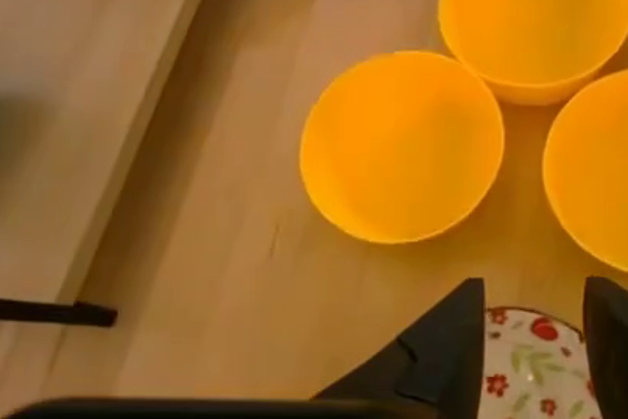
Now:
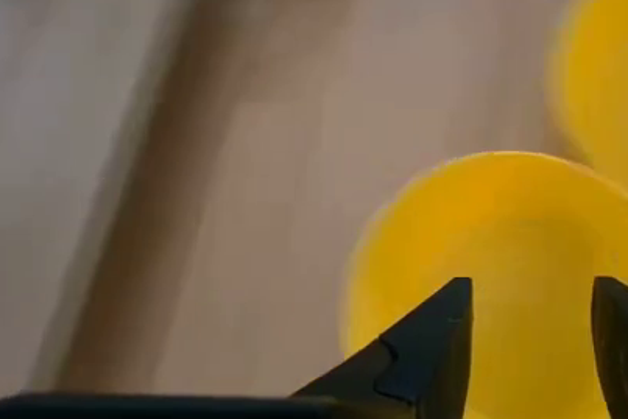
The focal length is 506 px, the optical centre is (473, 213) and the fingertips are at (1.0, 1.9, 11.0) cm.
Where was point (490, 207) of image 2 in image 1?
[397, 97]
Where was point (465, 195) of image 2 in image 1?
[379, 87]
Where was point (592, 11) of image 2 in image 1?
out of view
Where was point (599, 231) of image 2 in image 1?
[462, 105]
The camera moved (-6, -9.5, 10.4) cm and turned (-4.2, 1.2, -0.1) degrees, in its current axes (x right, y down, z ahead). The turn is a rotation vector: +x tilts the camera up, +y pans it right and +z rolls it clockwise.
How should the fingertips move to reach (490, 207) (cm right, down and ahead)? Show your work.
Same point in image 1: (397, 97)
Lens distortion: small
Without the rotation = (397, 97) rotated by (4.2, -1.2, 0.1) degrees = (385, 57)
Parallax in y = 57 - 207 = -150 px
Pixels from centre = 57 - 213 = -156 px
Depth = (focal length * move down - pixels from centre * move ahead) / parallax = (506 * (-9.5) - (-156) * 10.4) / (-150) = (-4807 - (-1622.4)) / (-150) = -3184.6 / (-150) = 21.2 cm
Right of the camera = (x - centre x) * depth / focal length = (490 - 473) * 21.2 / 506 = 0.7 cm
Down from the camera = (y - centre y) * depth / focal length = (207 - 213) * 21.2 / 506 = -0.3 cm
From the fingertips = (right, down, depth) - fingertips = (0.7, -0.3, 21.2) - (1.0, 1.9, 11.0) = (-0.3, -2.2, 10.2) cm
Between the fingers? no
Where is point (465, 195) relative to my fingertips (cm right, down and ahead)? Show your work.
Same point in image 1: (379, 87)
Lens distortion: small
Without the rotation = (379, 87) rotated by (4.2, -1.2, 0.1) degrees = (366, 46)
Parallax in y = 46 - 195 = -149 px
Pixels from centre = 46 - 213 = -167 px
Depth = (focal length * move down - pixels from centre * move ahead) / parallax = (506 * (-9.5) - (-167) * 10.4) / (-149) = (-4807 - (-1736.8)) / (-149) = -3070.2 / (-149) = 20.6 cm
Right of the camera = (x - centre x) * depth / focal length = (465 - 473) * 20.6 / 506 = -0.3 cm
Down from the camera = (y - centre y) * depth / focal length = (195 - 213) * 20.6 / 506 = -0.7 cm
From the fingertips = (right, down, depth) - fingertips = (-0.3, -0.7, 20.6) - (1.0, 1.9, 11.0) = (-1.3, -2.6, 9.6) cm
Between the fingers? no
